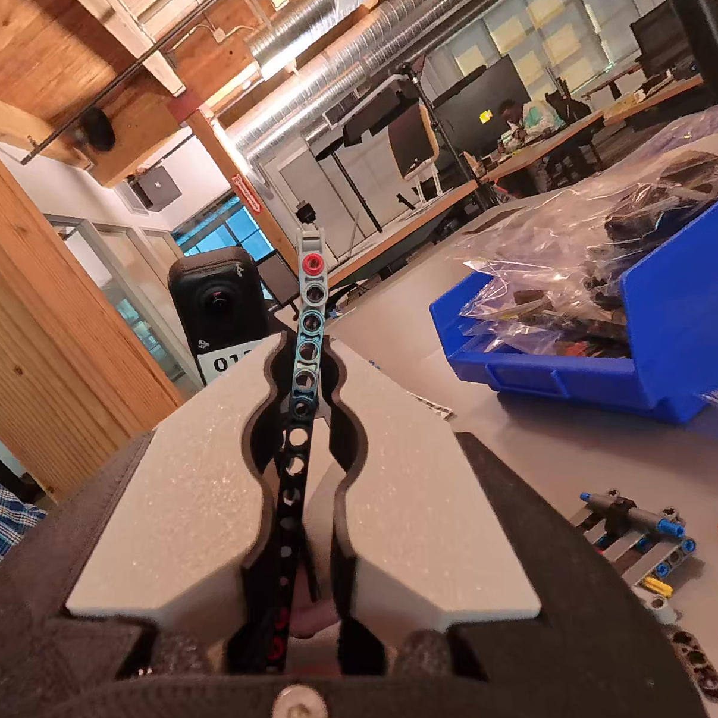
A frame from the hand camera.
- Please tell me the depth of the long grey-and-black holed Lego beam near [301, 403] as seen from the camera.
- Depth: 5.0 in.
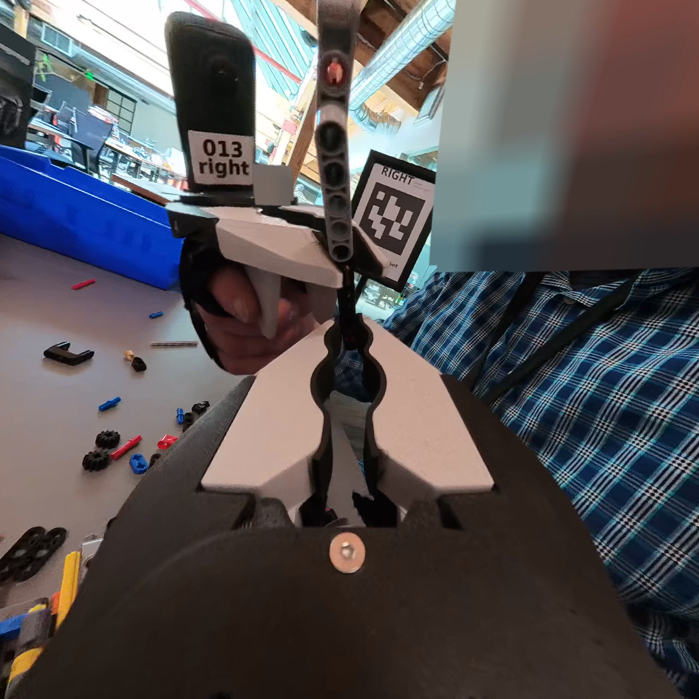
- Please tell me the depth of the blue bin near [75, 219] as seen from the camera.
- Depth: 16.6 in.
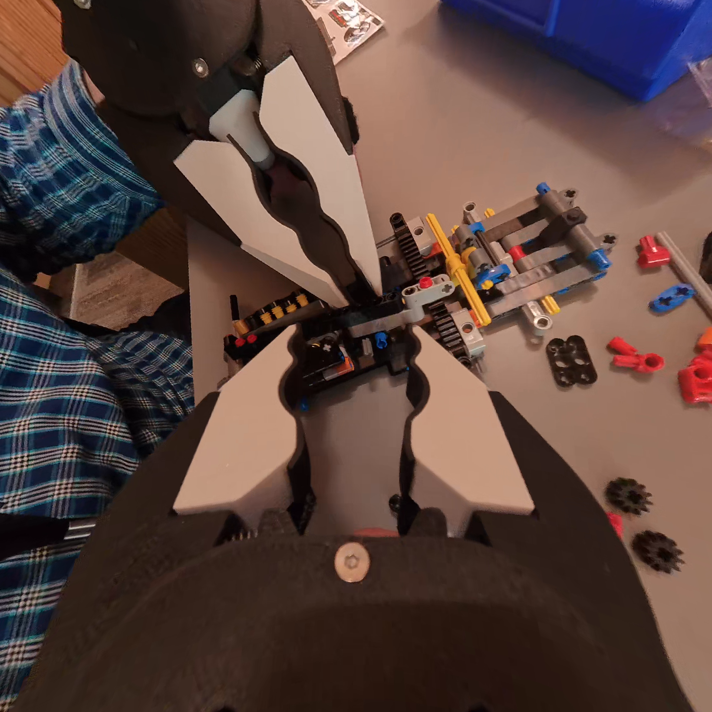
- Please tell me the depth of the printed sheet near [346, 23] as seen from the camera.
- Depth: 10.4 in.
